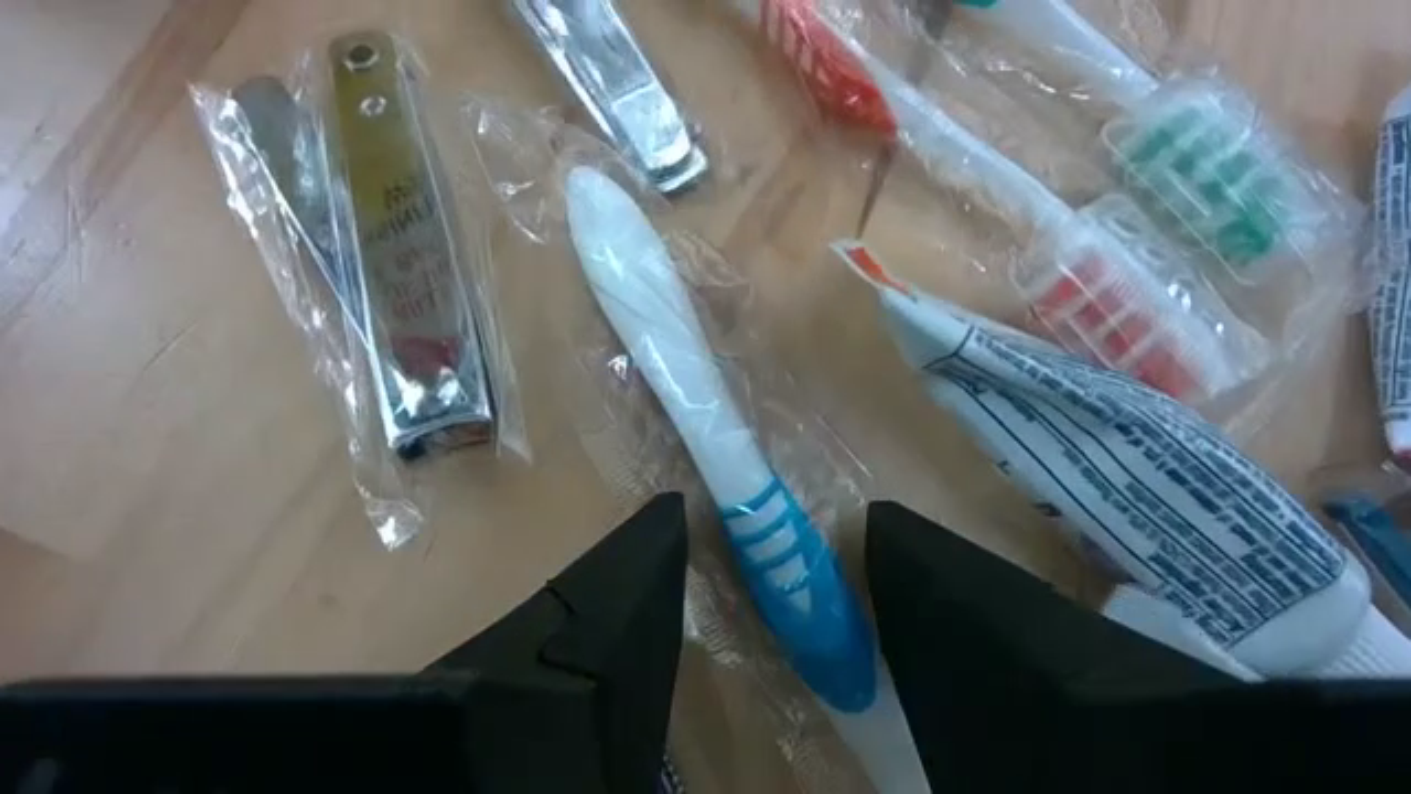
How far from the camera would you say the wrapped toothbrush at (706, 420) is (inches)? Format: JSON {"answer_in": 4.3}
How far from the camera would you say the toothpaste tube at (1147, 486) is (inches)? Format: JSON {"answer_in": 3.8}
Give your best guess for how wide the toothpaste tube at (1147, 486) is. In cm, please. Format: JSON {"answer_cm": 2.1}
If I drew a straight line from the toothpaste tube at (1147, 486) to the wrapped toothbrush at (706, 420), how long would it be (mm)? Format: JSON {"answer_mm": 62}
